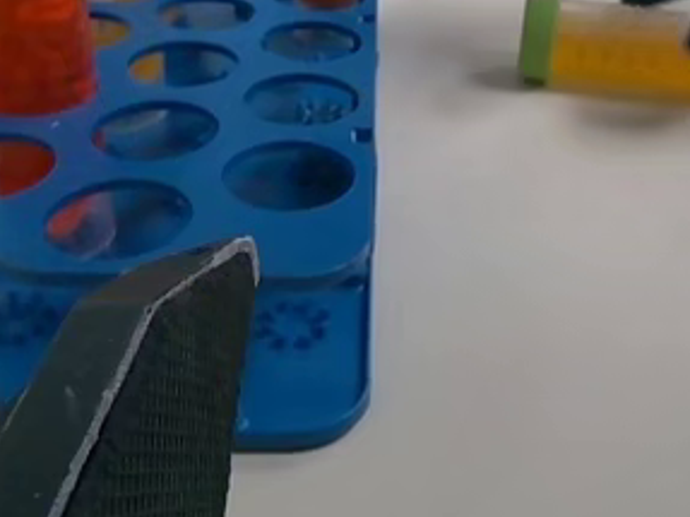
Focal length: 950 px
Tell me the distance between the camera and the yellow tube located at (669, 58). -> about 12.7 inches
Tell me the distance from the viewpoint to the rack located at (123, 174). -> about 7.9 inches
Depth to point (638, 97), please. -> about 13.1 inches
